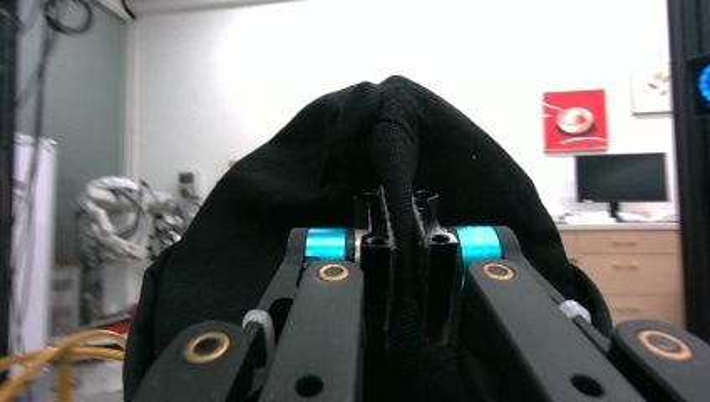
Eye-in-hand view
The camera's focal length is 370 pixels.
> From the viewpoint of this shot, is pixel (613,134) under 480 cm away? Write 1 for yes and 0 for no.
1
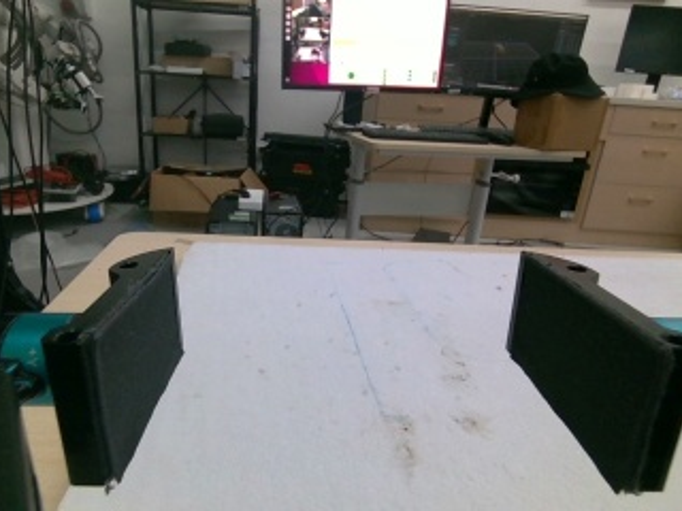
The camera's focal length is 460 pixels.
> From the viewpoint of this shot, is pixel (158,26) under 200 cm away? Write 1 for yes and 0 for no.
0
